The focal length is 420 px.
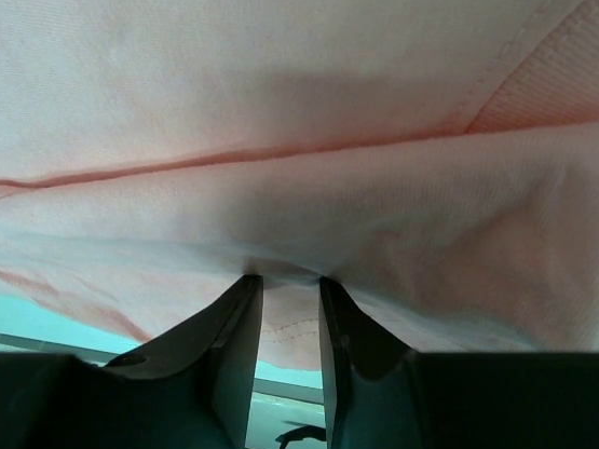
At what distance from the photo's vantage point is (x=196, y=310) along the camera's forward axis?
0.173 m

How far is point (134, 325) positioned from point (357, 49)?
0.165m

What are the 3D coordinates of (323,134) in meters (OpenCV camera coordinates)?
(0.005, -0.019, 0.092)

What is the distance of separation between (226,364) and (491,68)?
0.247 ft

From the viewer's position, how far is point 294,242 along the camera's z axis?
10.9 centimetres

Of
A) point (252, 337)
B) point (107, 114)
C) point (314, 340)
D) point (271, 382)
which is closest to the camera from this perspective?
point (107, 114)

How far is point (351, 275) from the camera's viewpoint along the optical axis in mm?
120

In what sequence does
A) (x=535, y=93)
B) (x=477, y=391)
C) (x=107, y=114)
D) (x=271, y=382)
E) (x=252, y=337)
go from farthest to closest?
(x=271, y=382) → (x=252, y=337) → (x=107, y=114) → (x=535, y=93) → (x=477, y=391)

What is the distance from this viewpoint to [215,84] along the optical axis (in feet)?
0.291

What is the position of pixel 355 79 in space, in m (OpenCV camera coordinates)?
(0.011, -0.027, 0.080)

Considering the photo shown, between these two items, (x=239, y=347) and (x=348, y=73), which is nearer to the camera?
(x=348, y=73)

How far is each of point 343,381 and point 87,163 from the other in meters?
0.098

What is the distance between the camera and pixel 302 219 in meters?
0.102

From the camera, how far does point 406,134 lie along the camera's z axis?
0.285 feet

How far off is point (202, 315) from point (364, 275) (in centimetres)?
4.5

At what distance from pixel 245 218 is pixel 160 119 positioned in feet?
0.100

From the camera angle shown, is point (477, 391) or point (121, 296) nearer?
point (477, 391)

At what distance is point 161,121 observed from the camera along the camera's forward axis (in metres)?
0.100

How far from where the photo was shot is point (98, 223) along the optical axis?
0.402 feet

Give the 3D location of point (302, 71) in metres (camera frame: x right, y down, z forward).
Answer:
(0.001, -0.029, 0.082)

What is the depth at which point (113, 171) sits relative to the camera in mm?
121

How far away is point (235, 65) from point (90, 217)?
6.8 centimetres

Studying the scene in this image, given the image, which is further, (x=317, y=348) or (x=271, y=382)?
(x=271, y=382)
